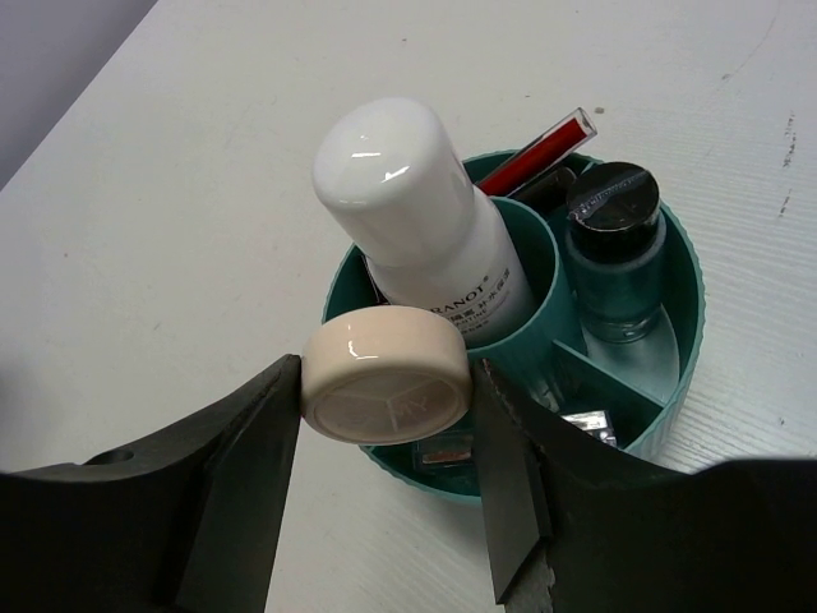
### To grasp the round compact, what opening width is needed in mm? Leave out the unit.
45

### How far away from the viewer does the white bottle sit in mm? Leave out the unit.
120

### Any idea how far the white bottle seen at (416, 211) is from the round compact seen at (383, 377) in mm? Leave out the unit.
43

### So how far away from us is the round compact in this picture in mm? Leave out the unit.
131

